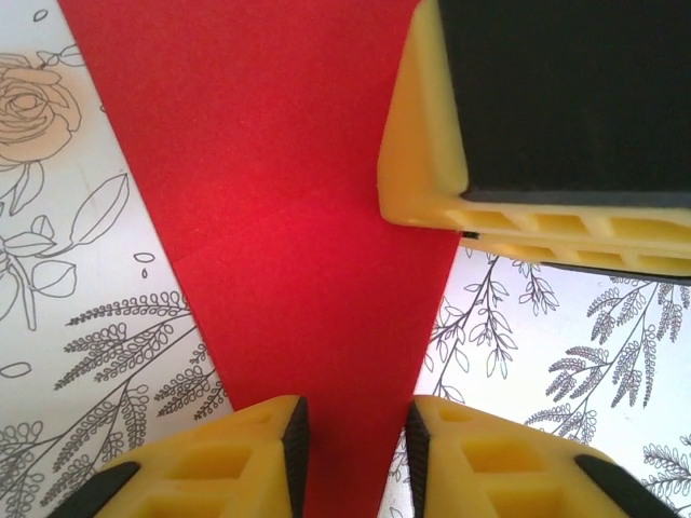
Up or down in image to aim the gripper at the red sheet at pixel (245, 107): Up
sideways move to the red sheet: 0.030 meters to the left
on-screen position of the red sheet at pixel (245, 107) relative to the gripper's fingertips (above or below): Above
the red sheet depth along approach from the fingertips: 0.052 meters
